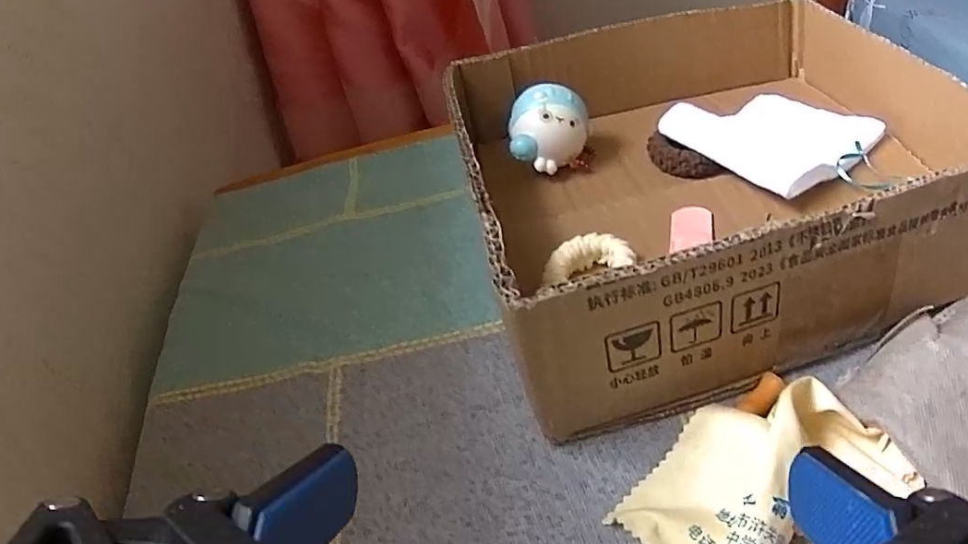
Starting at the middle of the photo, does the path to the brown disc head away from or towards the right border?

Towards.

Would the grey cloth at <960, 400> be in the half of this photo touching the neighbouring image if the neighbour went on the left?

No.

